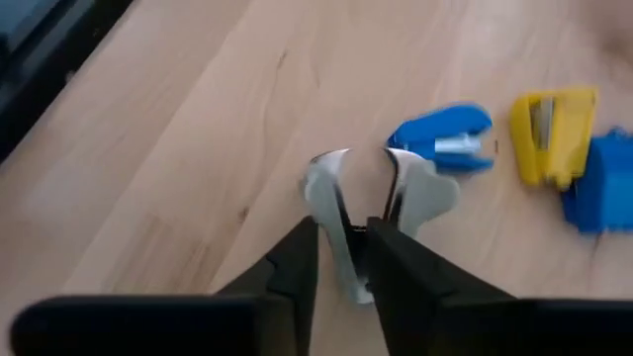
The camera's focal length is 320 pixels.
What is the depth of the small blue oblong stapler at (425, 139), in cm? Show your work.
Real size: about 3.5 cm
Endpoints: (388, 141), (477, 137)
Size in the image = sqrt((477 - 388)^2 + (141 - 137)^2) = 89 px
Depth = focal length * real size / size in the image = 320 * 3.5 / 89 = 12.6 cm
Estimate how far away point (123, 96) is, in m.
0.130
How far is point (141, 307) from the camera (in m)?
0.034
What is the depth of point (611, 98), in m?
0.151
